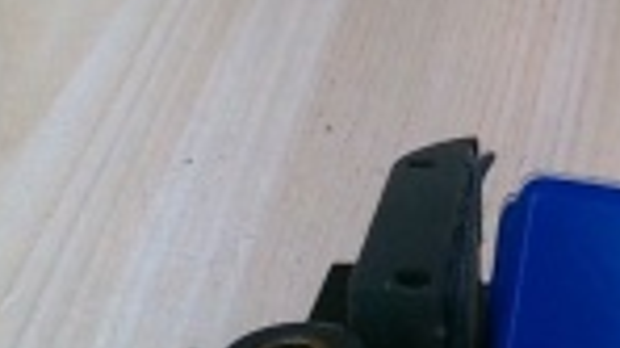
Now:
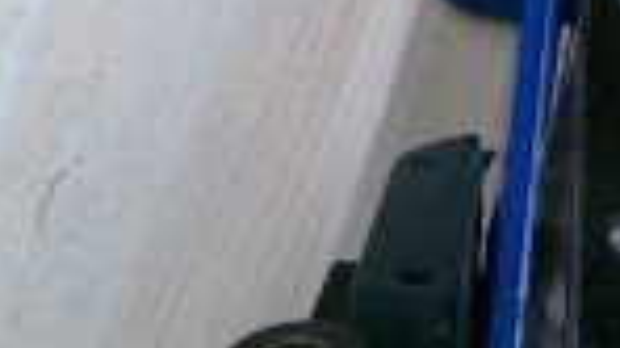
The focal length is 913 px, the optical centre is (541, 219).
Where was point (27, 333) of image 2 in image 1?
out of view
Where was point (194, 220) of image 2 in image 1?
out of view
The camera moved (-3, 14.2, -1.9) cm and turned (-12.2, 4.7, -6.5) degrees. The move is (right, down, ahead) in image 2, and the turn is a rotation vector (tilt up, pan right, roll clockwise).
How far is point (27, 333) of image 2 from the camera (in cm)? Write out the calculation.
Match in image 1: out of view, so can't triangulate
Estimated depth ≈ 12.8 cm
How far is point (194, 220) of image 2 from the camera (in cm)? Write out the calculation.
Match in image 1: out of view, so can't triangulate
Estimated depth ≈ 13.5 cm
